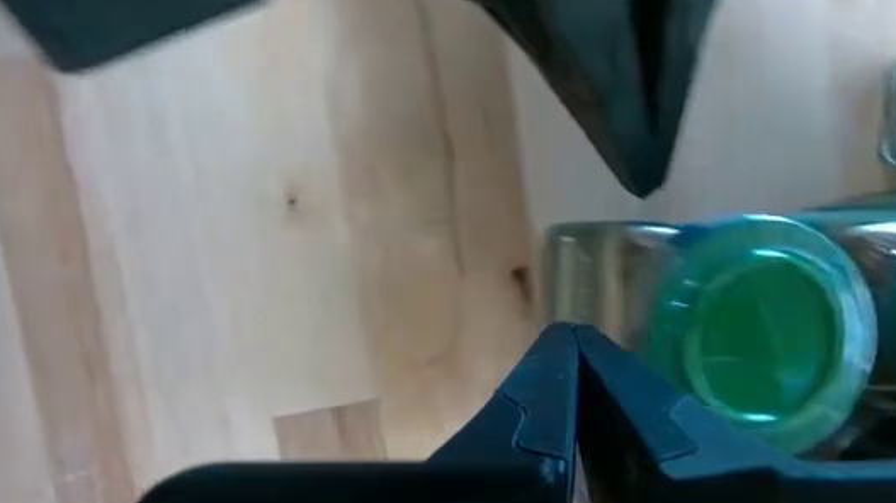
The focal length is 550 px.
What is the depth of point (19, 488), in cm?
21.7
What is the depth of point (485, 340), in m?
0.242
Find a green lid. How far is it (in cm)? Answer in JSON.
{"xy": [759, 342], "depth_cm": 9.8}
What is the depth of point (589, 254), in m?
0.143
